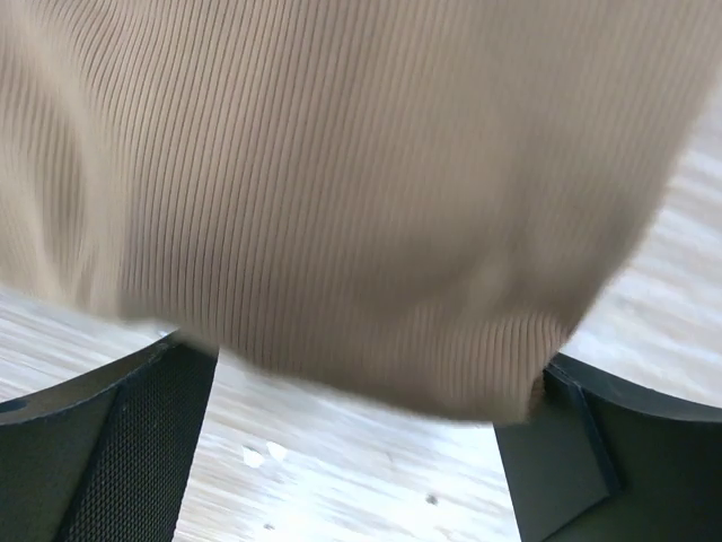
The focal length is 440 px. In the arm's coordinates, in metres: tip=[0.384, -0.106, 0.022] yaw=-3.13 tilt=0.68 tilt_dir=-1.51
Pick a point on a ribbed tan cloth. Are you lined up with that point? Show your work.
Ribbed tan cloth: at (385, 198)
Where the gripper would land if lowered straight down: (352, 327)
Gap right in the picture ~ 0.010 m
Gap up in the picture ~ 0.045 m
Picture right, in the arm's axes = (cos(yaw), sin(yaw)) = (cos(-3.13), sin(-3.13)) = (-1.000, -0.012)
Picture up, in the arm's axes = (-sin(yaw), cos(yaw)) = (0.012, -1.000)
Move = gap right * picture right + gap up * picture up = 0.010 * (-1.000, -0.012) + 0.045 * (0.012, -1.000) = (-0.009, -0.045) m
Target = tip + move = (0.384, -0.106) + (-0.009, -0.045) = (0.375, -0.151) m
Distance to move = sqrt((-0.009)**2 + (-0.045)**2) = 0.046 m
Lined up (within 0.02 m)? 0.046 >= 0.02, so no
